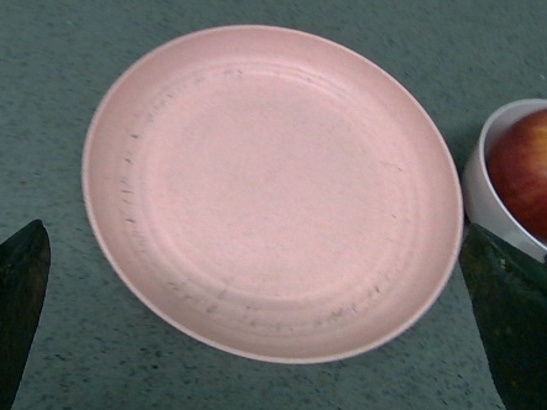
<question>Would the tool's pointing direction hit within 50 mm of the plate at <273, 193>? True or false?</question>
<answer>False.</answer>
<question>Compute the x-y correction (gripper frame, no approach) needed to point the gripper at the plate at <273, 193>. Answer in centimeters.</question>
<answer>You'd move 3.2 cm right and 10.9 cm down.</answer>
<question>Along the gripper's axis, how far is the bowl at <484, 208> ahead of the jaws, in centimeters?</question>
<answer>15.4 cm forward.</answer>
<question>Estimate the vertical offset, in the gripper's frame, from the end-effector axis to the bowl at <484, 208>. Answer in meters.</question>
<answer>Move the gripper 0.106 m down.</answer>
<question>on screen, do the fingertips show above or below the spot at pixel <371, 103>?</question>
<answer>The fingertips appear below the spot at pixel <371, 103> in the image.</answer>
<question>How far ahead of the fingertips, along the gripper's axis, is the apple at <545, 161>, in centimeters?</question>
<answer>Around 14.8 cm to go.</answer>
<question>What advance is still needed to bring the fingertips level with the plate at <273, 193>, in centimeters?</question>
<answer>17.4 cm.</answer>
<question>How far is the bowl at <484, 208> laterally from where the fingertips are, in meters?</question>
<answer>0.154 m right, more or less.</answer>
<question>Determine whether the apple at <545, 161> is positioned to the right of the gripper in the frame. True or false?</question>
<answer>True.</answer>
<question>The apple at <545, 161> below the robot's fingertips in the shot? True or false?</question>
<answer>False.</answer>
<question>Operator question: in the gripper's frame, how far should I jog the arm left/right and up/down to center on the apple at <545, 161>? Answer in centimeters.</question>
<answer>You'd move 17.5 cm right and 7.1 cm down.</answer>
